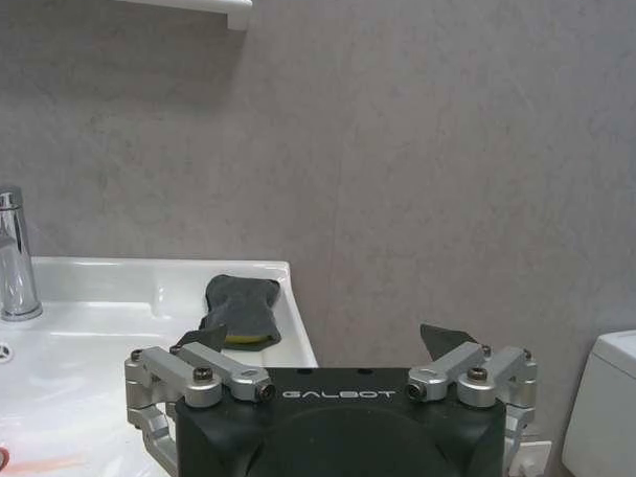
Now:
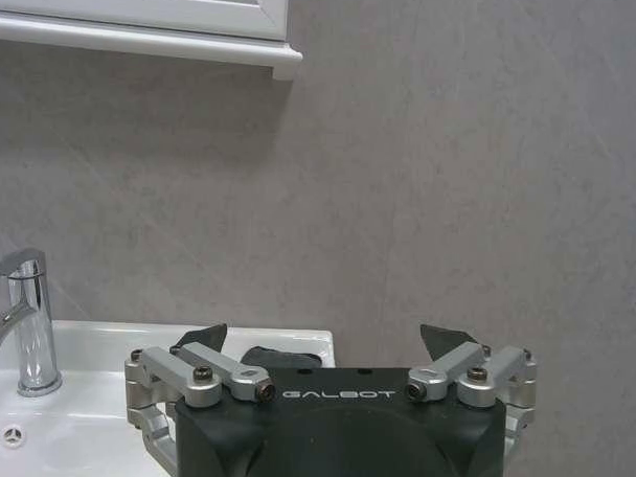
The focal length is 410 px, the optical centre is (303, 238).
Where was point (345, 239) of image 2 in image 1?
[298, 177]
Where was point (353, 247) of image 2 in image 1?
[305, 185]
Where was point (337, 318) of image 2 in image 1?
[293, 250]
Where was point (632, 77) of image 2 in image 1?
[546, 32]
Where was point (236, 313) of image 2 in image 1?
[202, 246]
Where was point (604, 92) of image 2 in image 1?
[523, 44]
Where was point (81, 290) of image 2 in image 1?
[55, 227]
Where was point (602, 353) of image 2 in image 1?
[524, 278]
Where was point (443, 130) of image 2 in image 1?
[383, 77]
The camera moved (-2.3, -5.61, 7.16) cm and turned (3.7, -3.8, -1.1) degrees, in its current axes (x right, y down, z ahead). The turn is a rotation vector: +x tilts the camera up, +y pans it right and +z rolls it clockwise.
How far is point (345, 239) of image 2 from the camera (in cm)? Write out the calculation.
Match in image 1: (298, 177)
Lens distortion: small
Without the rotation = (298, 177) rotated by (-3.7, 3.8, 1.1) degrees = (326, 204)
Shift in y = 204 - 239 = -35 px
Pixels from centre = 204 - 238 = -34 px
Depth = (focal length * move down - pixels from centre * move ahead) / shift = (410 * (-5.61) - (-34) * 7.16) / (-35) = (-2300.1 - (-243.44)) / (-35) = -2056.66 / (-35) = 58.8 cm
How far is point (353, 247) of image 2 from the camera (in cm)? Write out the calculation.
Match in image 1: (305, 185)
Lens distortion: small
Without the rotation = (305, 185) rotated by (-3.7, 3.8, 1.1) degrees = (333, 212)
Shift in y = 212 - 247 = -35 px
Pixels from centre = 212 - 238 = -26 px
Depth = (focal length * move down - pixels from centre * move ahead) / shift = (410 * (-5.61) - (-26) * 7.16) / (-35) = (-2300.1 - (-186.16)) / (-35) = -2113.94 / (-35) = 60.4 cm
